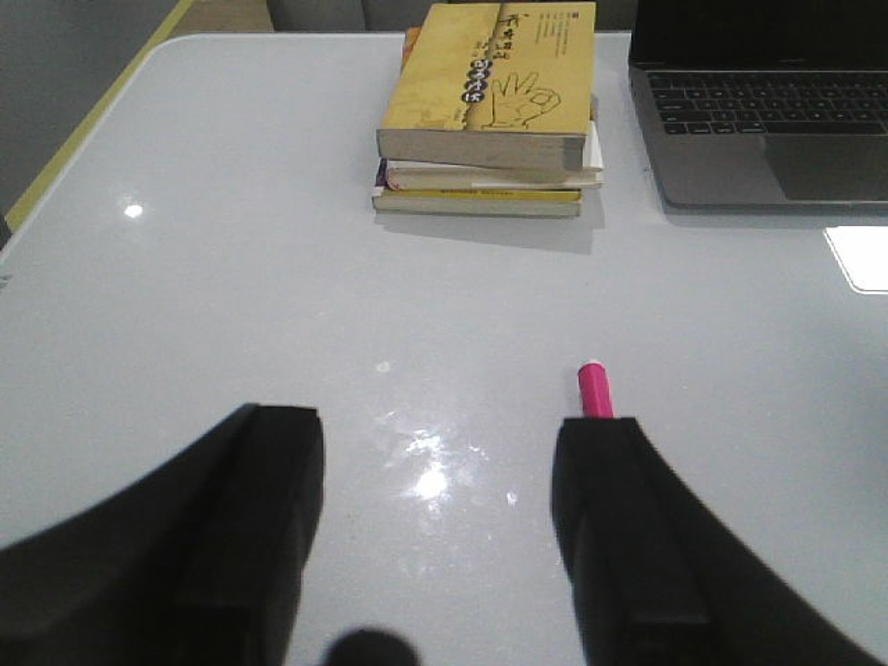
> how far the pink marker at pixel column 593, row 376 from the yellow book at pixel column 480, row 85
~0.250 m
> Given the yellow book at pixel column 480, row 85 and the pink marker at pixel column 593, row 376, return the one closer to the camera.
The pink marker
